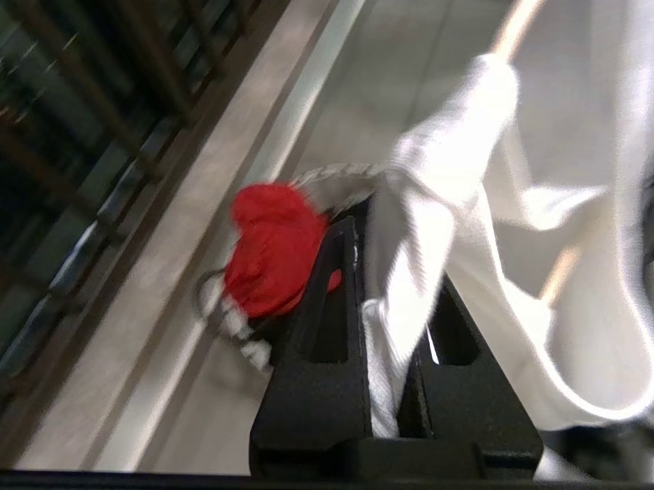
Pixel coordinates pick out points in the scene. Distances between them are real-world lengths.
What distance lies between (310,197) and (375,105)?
0.617 m

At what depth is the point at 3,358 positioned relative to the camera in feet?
2.061

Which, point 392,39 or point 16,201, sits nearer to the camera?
point 16,201

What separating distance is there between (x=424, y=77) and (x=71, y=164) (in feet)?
3.205

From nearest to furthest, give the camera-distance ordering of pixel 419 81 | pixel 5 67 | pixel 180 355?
pixel 5 67 → pixel 180 355 → pixel 419 81

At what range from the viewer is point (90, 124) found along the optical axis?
0.679 metres

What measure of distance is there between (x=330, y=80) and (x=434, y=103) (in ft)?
0.992

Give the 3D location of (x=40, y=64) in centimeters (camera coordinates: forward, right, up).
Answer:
(57.6, -37.1, 23.3)

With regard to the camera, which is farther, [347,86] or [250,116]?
[347,86]

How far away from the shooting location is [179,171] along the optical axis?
815 mm

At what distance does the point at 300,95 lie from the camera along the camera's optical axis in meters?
1.048

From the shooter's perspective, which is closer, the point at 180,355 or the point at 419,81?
the point at 180,355

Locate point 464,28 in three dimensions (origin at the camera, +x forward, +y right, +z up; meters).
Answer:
(1.350, 0.423, 0.666)

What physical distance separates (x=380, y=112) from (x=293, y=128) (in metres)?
0.316

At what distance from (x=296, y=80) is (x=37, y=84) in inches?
20.99

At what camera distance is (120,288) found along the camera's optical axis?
74.9 centimetres

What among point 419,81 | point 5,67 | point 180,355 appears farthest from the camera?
point 419,81

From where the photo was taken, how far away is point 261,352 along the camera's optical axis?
63.7 cm

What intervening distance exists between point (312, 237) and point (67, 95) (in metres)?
0.401

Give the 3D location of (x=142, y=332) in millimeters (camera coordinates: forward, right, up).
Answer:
(721, -300, -143)

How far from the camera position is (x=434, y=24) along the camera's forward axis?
1.375 meters

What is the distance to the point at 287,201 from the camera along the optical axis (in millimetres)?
675

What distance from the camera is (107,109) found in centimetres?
65.7
